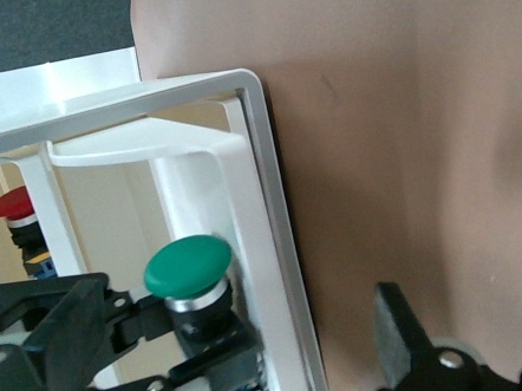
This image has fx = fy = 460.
To center on the red-capped button at [12, 203], the arm must translate left.
Measured along the approach axis, the fingertips are short of the red-capped button at [12, 203] by 13.5 cm.
